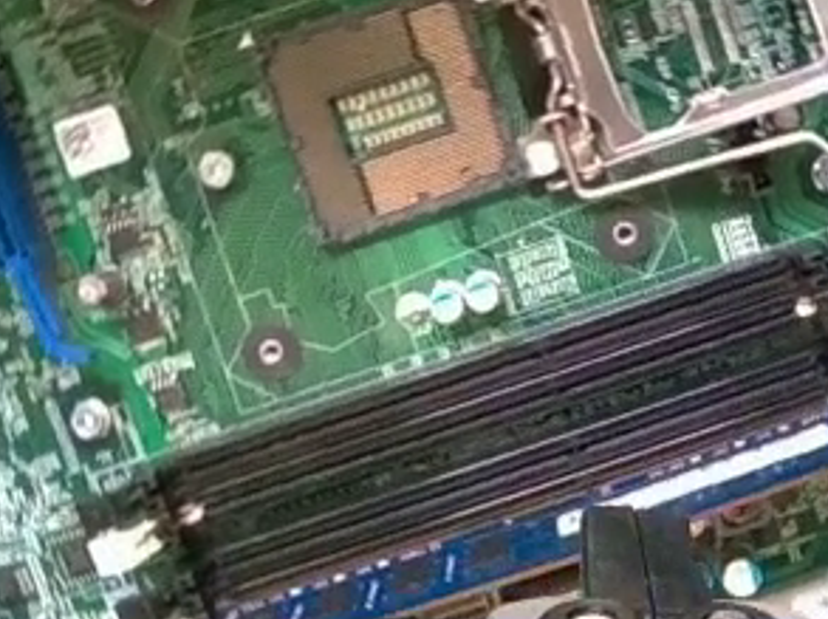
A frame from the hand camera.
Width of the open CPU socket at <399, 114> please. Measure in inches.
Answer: Somewhere near 1.6 inches.
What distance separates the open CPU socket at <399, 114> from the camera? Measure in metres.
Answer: Looks like 0.221 metres.
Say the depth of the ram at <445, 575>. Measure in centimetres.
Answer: The depth is 20.4 centimetres.
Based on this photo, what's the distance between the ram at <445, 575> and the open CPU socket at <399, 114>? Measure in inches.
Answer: It's about 3.5 inches.
